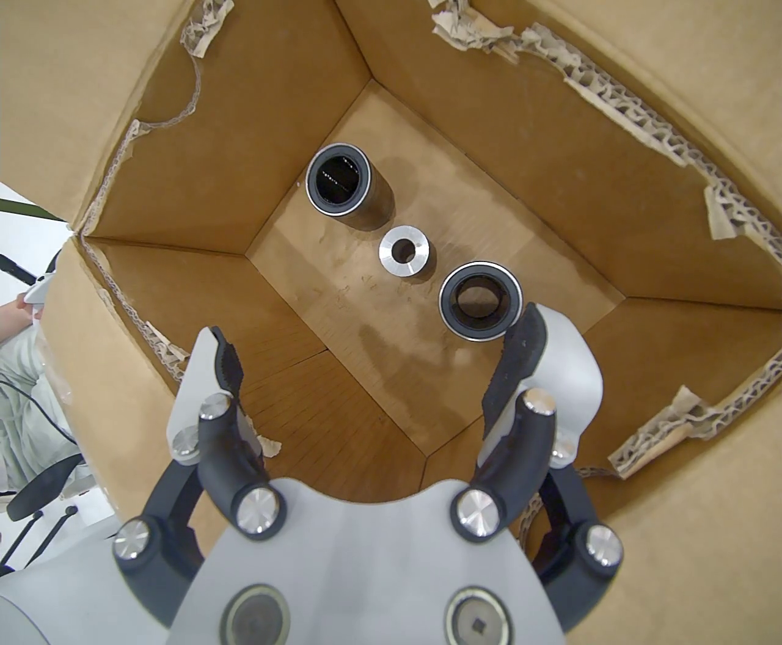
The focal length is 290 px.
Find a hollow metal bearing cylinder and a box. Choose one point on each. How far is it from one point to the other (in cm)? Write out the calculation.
Hollow metal bearing cylinder: at (343, 184), depth ~ 23.1 cm
Box: at (601, 151), depth ~ 11.1 cm
Gap across the image ~ 12.4 cm
Depth gap = 23.1 - 11.1 = 12.0 cm
Total distance = sqrt(gap across the image**2 + depth gap**2) = sqrt(12.4**2 + 12.0**2) = 17.3 cm
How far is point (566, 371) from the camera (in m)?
0.078
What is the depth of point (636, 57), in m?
0.079
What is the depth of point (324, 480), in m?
0.176
